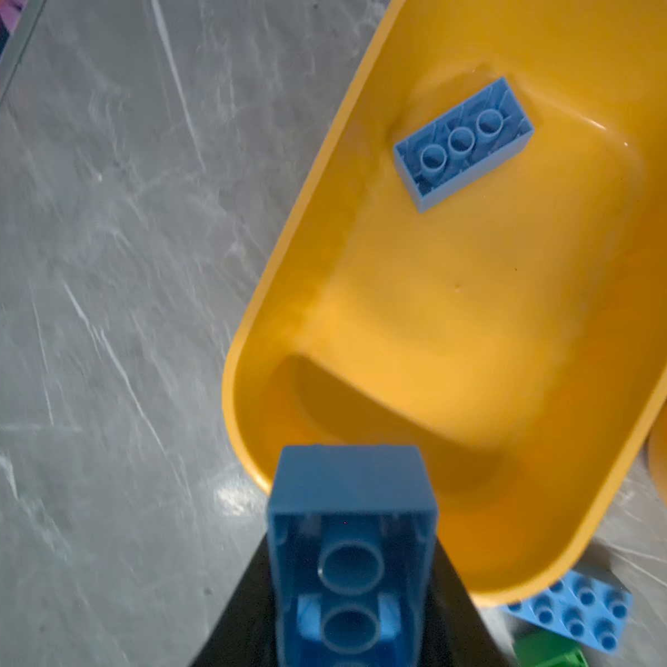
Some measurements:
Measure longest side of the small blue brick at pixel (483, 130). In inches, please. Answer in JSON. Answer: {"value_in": 3}
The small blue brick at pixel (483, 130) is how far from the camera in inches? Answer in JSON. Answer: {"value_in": 7}
